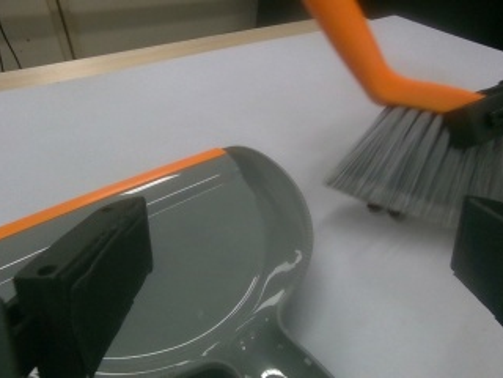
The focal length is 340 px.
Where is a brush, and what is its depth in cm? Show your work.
Pixel: (404, 170)
Edges: (370, 204), (441, 85)
Apparent span = sqrt((441 - 370)**2 + (204 - 85)**2) = 139 px
Physical span ~ 7.9 cm
Distance from the camera = focal length * physical span / apparent span = 340 * 7.9 / 139 = 19.3 cm
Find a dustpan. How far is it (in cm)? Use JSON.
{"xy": [201, 329], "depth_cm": 16.3}
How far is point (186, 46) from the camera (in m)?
0.491
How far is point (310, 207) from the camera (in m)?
0.235
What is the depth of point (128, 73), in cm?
36.5
